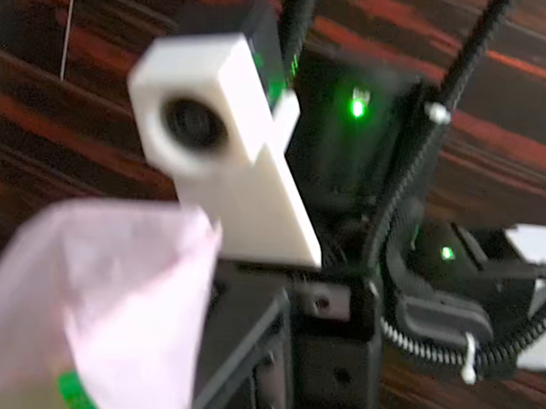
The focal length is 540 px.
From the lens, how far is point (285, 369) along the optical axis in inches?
7.29

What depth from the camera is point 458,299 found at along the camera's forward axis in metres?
0.267

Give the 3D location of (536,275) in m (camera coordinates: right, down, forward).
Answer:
(0.126, 0.034, 0.263)

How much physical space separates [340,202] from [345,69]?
0.174 ft

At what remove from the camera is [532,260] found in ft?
0.888

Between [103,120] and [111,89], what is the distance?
0.126ft

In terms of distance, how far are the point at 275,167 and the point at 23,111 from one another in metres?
0.654

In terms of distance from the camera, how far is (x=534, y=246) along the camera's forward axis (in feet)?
0.916

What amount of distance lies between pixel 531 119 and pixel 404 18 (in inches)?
6.32

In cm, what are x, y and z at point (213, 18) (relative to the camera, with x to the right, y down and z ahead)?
(-1.8, -5.0, 17.2)

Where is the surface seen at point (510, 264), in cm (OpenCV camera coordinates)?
(11.6, 3.0, 27.0)

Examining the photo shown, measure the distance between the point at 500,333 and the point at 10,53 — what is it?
0.675 m

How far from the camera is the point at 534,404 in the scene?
0.660 metres

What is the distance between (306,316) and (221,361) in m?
0.047

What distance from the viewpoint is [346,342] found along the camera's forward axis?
7.34 inches

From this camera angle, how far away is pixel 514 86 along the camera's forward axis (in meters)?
0.580

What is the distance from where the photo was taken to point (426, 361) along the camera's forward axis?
0.258 meters

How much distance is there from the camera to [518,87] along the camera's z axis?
580 millimetres
